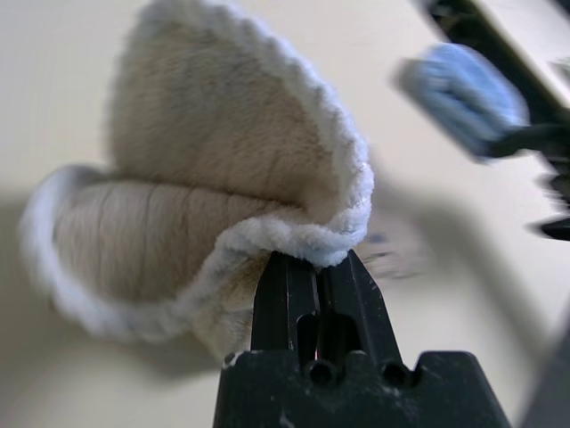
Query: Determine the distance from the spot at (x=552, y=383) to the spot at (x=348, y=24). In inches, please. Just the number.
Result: 17.0
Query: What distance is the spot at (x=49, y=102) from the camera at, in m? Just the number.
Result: 0.206
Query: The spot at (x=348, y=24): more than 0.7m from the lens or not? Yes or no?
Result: No.
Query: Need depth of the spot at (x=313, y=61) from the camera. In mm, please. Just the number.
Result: 360
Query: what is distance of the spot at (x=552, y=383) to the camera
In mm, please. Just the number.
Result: 296
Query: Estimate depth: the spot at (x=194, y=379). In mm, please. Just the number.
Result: 173
